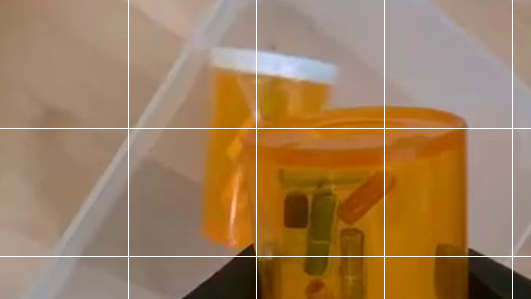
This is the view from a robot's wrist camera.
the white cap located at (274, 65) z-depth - 18.9 centimetres
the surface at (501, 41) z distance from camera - 22.0 centimetres
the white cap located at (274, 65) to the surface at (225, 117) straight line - 2.8 centimetres
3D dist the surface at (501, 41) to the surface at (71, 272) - 21.1 centimetres
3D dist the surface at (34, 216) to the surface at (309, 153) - 15.2 centimetres
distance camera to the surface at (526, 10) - 22.0 centimetres
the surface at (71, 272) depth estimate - 19.6 centimetres
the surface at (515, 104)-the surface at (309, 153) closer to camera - The surface at (309, 153)
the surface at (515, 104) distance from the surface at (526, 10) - 4.4 centimetres
